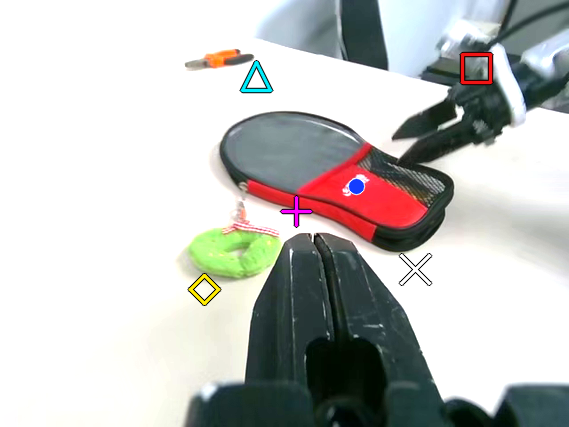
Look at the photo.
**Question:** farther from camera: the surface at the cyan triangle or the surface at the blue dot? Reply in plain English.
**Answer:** That's the surface at the cyan triangle.

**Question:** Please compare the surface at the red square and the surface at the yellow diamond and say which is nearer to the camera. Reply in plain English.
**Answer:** Closer: the surface at the yellow diamond

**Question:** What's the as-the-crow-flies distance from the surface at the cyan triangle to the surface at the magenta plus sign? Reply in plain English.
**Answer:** Close to 0.409 metres.

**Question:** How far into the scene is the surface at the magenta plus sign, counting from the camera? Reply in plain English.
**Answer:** Estimated at 0.351 metres.

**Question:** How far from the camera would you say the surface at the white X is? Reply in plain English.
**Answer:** Estimated at 0.302 metres.

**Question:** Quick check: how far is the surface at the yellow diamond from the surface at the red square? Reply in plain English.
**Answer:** I'd say 0.326 metres.

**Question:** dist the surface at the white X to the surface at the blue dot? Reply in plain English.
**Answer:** Just about 0.101 metres.

